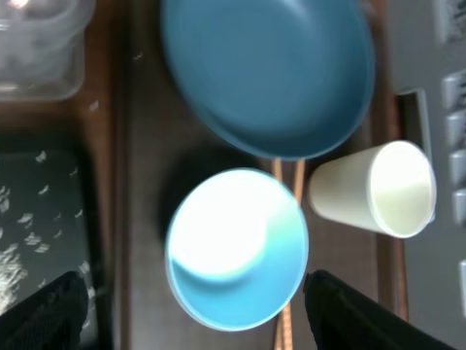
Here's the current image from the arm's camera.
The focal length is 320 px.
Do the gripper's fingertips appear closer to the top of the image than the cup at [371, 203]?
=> no
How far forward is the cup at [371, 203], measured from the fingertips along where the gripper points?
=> 13.5cm
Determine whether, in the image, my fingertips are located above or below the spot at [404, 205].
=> below
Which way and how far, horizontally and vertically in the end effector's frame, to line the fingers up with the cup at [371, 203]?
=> 13.6cm to the right, then 5.2cm down
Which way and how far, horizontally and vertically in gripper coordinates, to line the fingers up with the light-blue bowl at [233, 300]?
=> 3.3cm to the right, then 13.5cm down
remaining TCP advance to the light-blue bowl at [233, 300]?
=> 11.7cm
